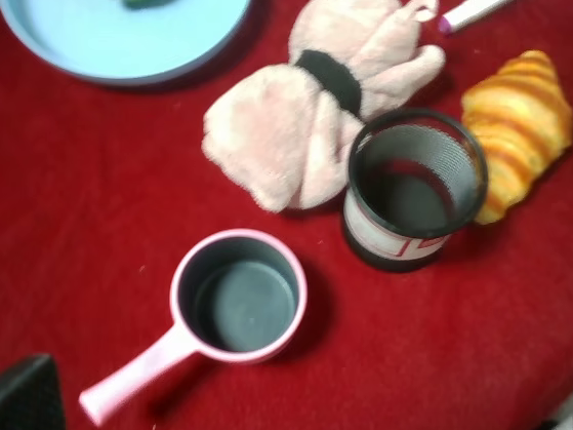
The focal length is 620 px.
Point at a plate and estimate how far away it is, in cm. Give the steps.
Location: (90, 41)
Edge pixels: (18, 39), (240, 39)
Size in pixels = 240 - 18 = 222 px
Physical size ~ 17.3 cm
Depth = focal length * physical size / size in pixels = 620 * 17.3 / 222 = 48.3 cm
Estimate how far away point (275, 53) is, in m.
0.53
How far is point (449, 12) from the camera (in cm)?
53.1
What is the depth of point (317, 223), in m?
0.48
